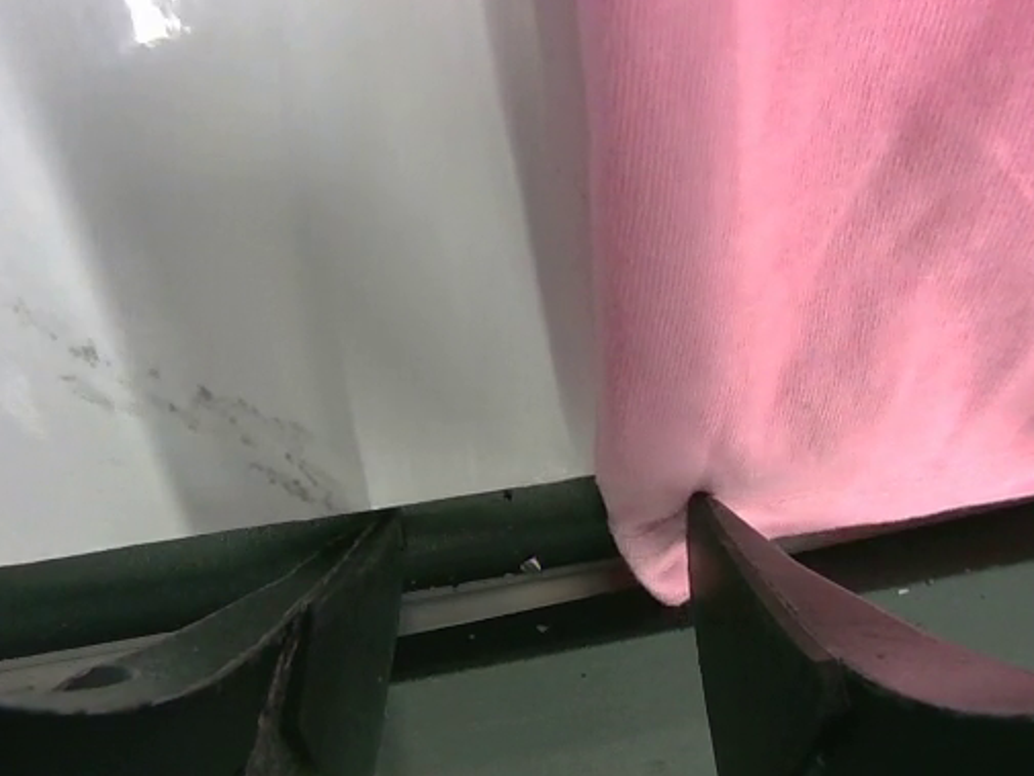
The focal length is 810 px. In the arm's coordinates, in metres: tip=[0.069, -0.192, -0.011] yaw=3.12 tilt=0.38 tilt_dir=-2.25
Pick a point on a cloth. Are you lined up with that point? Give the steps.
Cloth: pixel (893, 158)
Where the gripper would land: (543, 523)
Offset right in the image ≈ 0.044 m
Offset up in the image ≈ 0.069 m
Image right, in the arm's axes = (cos(yaw), sin(yaw)) = (cos(3.12), sin(3.12)) = (-1.000, 0.022)
Image up, in the arm's axes = (-sin(yaw), cos(yaw)) = (-0.022, -1.000)
Move = offset right × image right + offset up × image up = 0.044 × (-1.000, 0.022) + 0.069 × (-0.022, -1.000) = (-0.046, -0.068) m
New position = tip + move = (0.069, -0.192) + (-0.046, -0.068) = (0.023, -0.260) m
Length of the move = √((-0.046)² + (-0.068)²) = 0.082 m
Lined up (within 0.02 m)? 0.082 ≥ 0.02, so no
